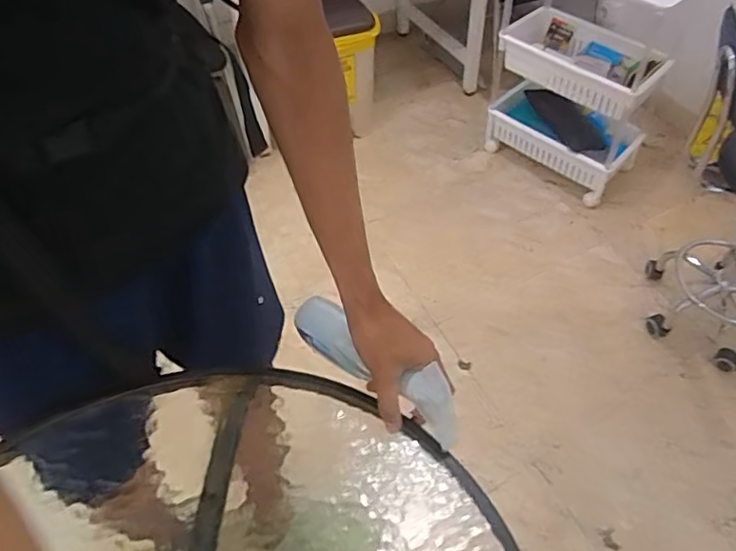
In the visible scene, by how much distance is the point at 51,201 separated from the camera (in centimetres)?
46.2

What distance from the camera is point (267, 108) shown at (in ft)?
1.527

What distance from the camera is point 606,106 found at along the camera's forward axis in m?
1.469

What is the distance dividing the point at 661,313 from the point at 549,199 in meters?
0.488

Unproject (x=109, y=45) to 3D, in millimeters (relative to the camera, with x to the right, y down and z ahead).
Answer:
(-177, -163, 415)

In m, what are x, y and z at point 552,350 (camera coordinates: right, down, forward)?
(0.467, 0.182, 1.447)

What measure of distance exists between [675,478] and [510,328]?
0.487m

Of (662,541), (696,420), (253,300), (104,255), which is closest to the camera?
(104,255)

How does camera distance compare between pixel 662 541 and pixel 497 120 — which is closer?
pixel 662 541

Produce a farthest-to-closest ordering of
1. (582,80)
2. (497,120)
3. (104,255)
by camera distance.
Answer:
(497,120), (582,80), (104,255)

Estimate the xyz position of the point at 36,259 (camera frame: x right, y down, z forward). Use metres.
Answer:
(-0.247, -0.017, 0.480)

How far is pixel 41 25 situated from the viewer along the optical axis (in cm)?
37.4

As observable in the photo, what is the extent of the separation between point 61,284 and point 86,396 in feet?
0.457

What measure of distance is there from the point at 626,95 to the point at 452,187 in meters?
0.596

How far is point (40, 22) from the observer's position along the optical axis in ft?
1.223

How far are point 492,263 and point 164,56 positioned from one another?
1281 millimetres

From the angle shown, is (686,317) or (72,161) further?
(686,317)

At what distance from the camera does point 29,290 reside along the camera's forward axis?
49.1 centimetres

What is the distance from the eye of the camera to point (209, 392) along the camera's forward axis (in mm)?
624

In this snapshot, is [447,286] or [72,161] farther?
[447,286]

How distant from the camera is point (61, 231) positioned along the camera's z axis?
48.5cm

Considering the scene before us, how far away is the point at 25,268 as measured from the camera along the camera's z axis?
1.562ft

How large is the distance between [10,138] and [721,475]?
1398mm
